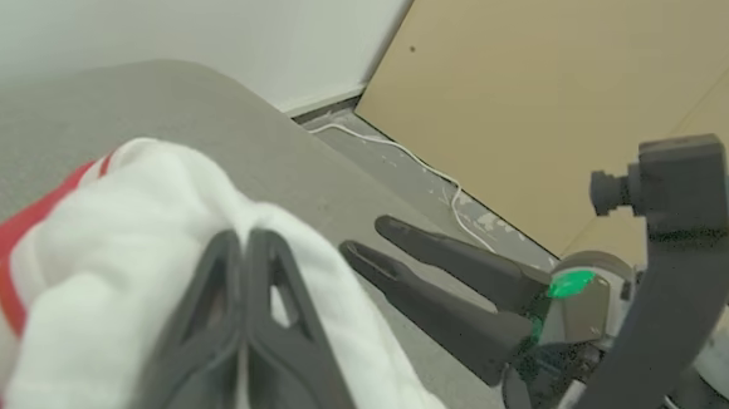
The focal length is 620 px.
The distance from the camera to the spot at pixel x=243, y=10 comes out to 84.2 cm.
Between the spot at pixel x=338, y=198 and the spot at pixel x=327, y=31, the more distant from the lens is the spot at pixel x=327, y=31.
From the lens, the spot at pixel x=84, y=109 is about 47.7 cm away.
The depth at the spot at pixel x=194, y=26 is 77.4 cm.
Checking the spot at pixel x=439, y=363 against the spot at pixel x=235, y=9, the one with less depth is the spot at pixel x=439, y=363.
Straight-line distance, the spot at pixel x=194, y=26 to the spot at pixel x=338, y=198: 36.9 cm.
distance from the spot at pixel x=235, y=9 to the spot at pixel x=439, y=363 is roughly 57.7 cm
